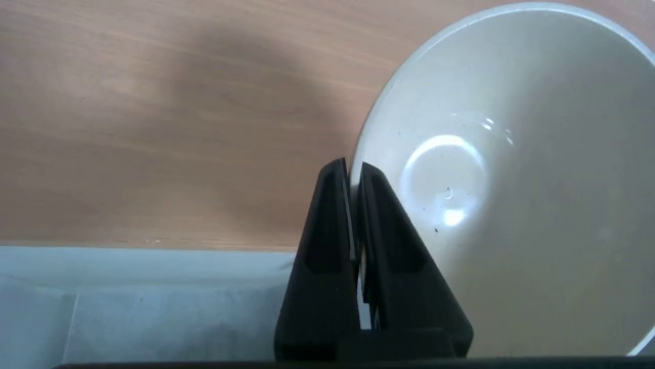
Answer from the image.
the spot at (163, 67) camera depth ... 21.8 centimetres.
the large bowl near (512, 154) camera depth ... 16.6 centimetres.
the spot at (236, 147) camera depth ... 21.8 centimetres.
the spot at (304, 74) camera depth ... 26.7 centimetres.
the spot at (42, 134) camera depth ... 17.4 centimetres.
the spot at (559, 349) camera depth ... 13.9 centimetres.
